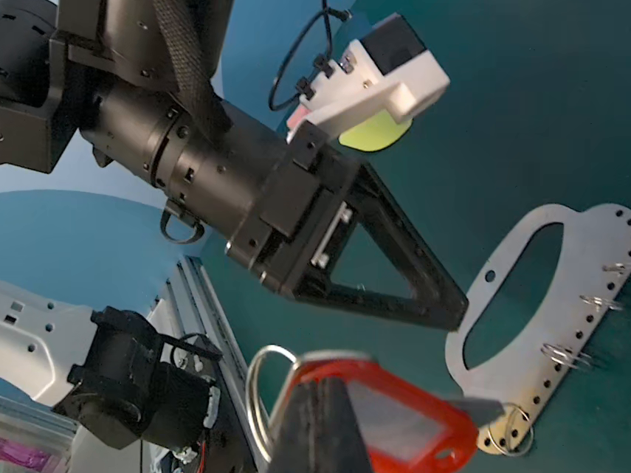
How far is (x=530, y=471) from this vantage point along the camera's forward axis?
0.938 feet

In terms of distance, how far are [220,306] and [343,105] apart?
45.3 centimetres

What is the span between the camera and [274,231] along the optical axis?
204 mm

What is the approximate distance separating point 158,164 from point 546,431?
0.235m

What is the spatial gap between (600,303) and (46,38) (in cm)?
31.0

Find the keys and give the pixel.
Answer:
(411, 426)

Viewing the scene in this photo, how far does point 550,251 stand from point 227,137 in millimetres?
217

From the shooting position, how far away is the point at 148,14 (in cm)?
18.8

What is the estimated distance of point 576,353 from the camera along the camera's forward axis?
28.6 cm

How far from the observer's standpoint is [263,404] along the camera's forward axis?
0.489 m

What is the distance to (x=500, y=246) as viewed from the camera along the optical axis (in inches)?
13.75

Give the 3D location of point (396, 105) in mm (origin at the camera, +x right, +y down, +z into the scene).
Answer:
(40, -61, 239)

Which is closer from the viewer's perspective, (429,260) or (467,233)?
(429,260)

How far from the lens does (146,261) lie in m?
0.799

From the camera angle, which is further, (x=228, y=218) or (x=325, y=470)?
(x=228, y=218)

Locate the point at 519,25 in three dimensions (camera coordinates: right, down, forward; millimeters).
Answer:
(185, -179, 425)

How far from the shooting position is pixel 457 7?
1.686 feet

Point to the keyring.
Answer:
[621, 269]

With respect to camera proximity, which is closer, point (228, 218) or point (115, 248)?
point (228, 218)
